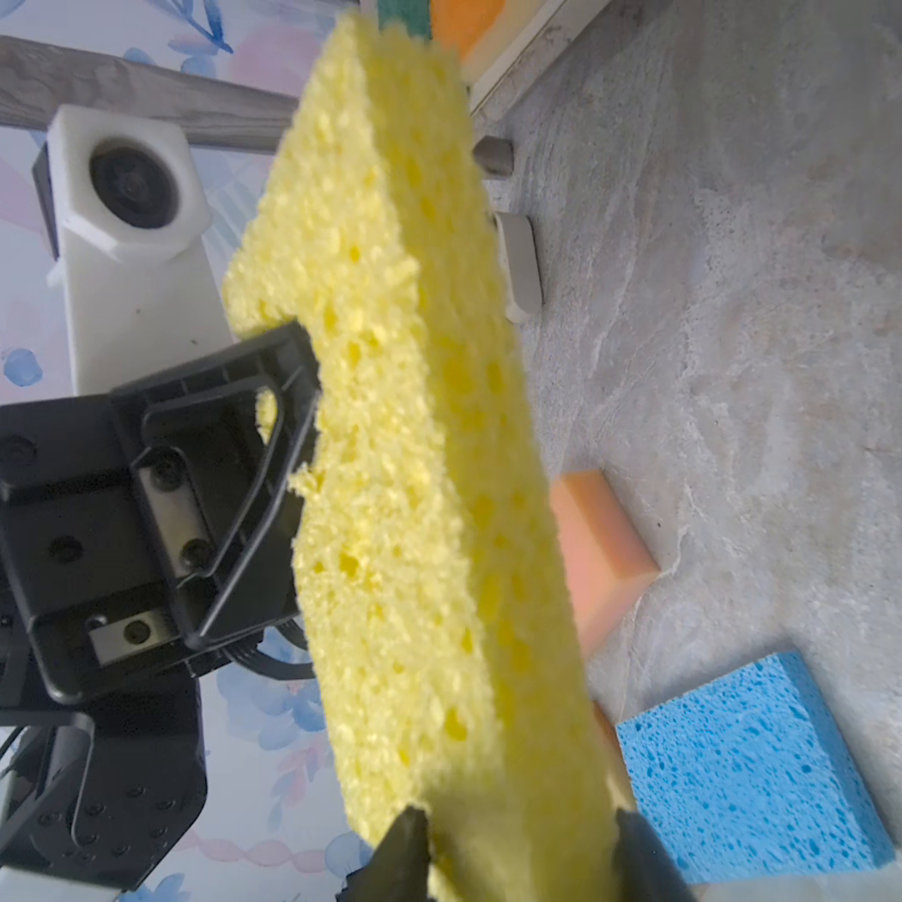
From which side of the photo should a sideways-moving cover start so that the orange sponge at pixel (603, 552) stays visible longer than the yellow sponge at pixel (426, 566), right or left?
Left
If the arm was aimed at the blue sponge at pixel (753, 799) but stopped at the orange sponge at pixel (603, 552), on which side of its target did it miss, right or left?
Left
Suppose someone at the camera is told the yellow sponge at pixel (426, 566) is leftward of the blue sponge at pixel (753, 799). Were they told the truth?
Yes
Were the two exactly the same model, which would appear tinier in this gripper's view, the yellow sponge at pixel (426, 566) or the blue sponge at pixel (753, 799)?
The blue sponge
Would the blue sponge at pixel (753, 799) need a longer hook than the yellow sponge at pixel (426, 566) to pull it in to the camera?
Yes
